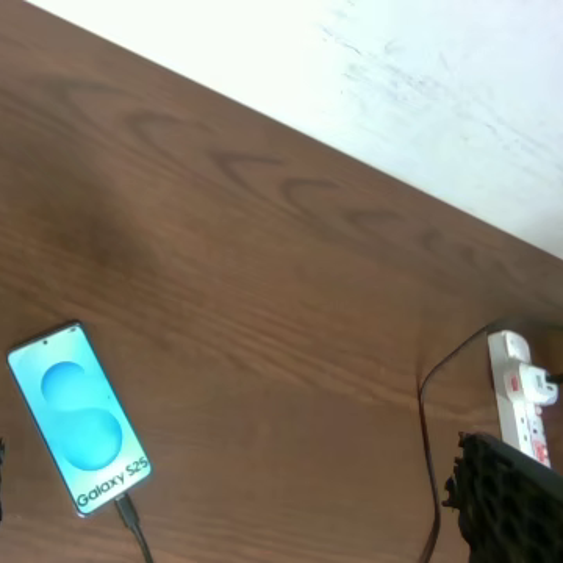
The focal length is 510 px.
The estimated length of the phone @ (85, 427) is 147mm.
The white adapter @ (526, 391) sits 639mm from the camera.
A gripper closing on the phone @ (85, 427) needs an opening of about 66mm.
